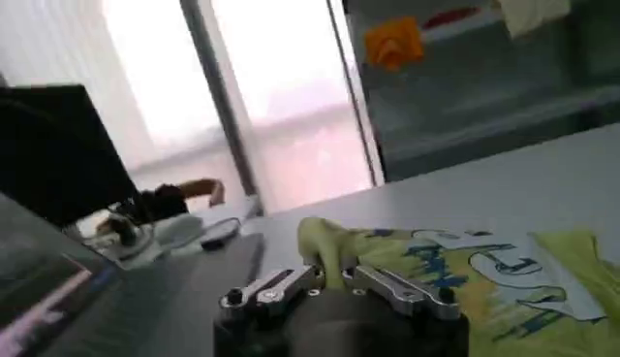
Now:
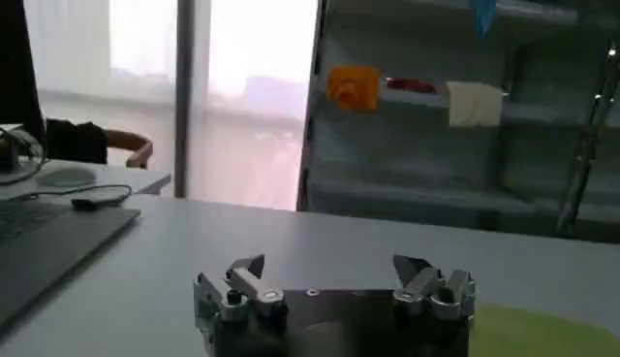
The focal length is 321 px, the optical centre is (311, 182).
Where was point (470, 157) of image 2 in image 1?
[541, 65]
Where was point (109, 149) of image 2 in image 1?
[187, 200]
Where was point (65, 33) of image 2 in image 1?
[116, 116]
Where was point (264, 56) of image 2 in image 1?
[288, 58]
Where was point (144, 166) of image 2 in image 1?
[223, 201]
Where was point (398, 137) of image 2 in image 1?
[453, 77]
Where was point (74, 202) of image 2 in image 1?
[203, 245]
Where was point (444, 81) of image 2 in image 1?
out of view
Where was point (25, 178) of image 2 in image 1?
[148, 243]
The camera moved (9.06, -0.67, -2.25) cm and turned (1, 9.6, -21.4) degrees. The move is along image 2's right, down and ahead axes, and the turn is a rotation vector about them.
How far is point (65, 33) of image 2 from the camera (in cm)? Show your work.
Same point in image 1: (116, 116)
Lens distortion: small
Without the rotation = (116, 116) rotated by (-1, -9.6, 21.4) degrees = (79, 30)
Disparity in x = 79 - 65 = 14 px
Pixels from centre = 79 - 311 = -232 px
Depth = (focal length * move right - pixels from centre * move ahead) / disparity = (321 * 9.06 - (-232) * (-2.25)) / 14 = (2908.26 - 522) / 14 = 2386.26 / 14 = 170.4 cm
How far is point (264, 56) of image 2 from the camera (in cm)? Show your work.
Same point in image 1: (288, 58)
Lens distortion: small
Without the rotation = (288, 58) rotated by (-1, -9.6, 21.4) degrees = (281, 53)
Disparity in x = 281 - 264 = 17 px
Pixels from centre = 281 - 311 = -30 px
Depth = (focal length * move right - pixels from centre * move ahead) / disparity = (321 * 9.06 - (-30) * (-2.25)) / 17 = (2908.26 - 67.5) / 17 = 2840.76 / 17 = 167.1 cm
